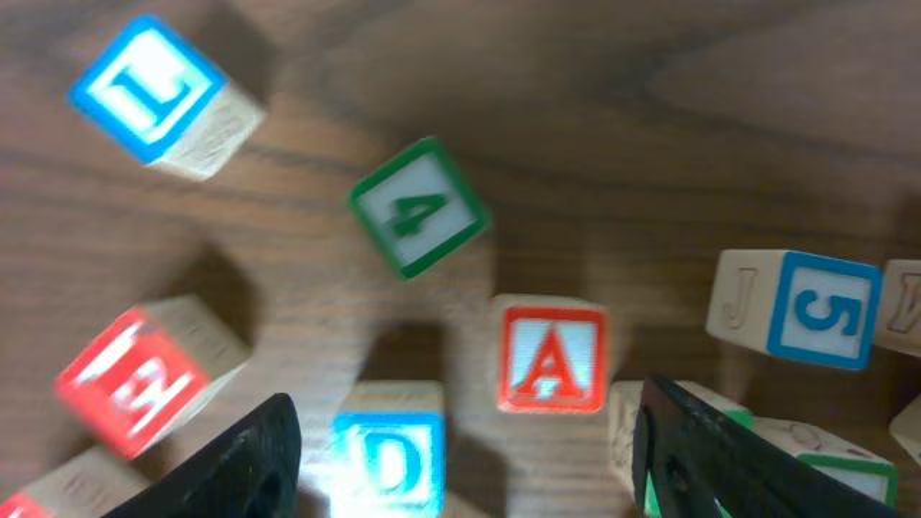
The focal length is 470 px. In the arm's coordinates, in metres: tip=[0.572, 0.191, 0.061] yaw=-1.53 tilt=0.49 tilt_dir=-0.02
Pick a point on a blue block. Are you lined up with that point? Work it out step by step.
Blue block: at (397, 438)
Where the gripper would land: (450, 369)
Gap right in the picture ~ -0.015 m
Gap up in the picture ~ -0.013 m
Picture right, in the arm's axes = (cos(yaw), sin(yaw)) = (cos(-1.53), sin(-1.53)) = (0.041, -0.999)
Picture up, in the arm's axes = (-sin(yaw), cos(yaw)) = (0.999, 0.041)
Move = gap right * picture right + gap up * picture up = -0.015 * (0.041, -0.999) + (-0.013) * (0.999, 0.041) = (-0.014, 0.014) m
New position = tip + move = (0.572, 0.191) + (-0.014, 0.014) = (0.558, 0.205) m
Distance to move = sqrt((-0.014)**2 + 0.014**2) = 0.01980 m
Lined up (within 0.02 m)? 0.01980 < 0.02, so yes
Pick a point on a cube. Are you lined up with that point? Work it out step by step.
Cube: at (795, 301)
Where the gripper would land: (450, 369)
Gap right in the picture ~ 0.097 m
Gap up in the picture ~ 0.025 m
Picture right, in the arm's axes = (cos(yaw), sin(yaw)) = (cos(-1.53), sin(-1.53)) = (0.041, -0.999)
Picture up, in the arm's axes = (-sin(yaw), cos(yaw)) = (0.999, 0.041)
Move = gap right * picture right + gap up * picture up = 0.097 * (0.041, -0.999) + 0.025 * (0.999, 0.041) = (0.029, -0.096) m
New position = tip + move = (0.572, 0.191) + (0.029, -0.096) = (0.601, 0.095) m
Distance to move = sqrt(0.029**2 + (-0.096)**2) = 0.100 m
Lined up (within 0.02 m)? 0.100 >= 0.02, so no
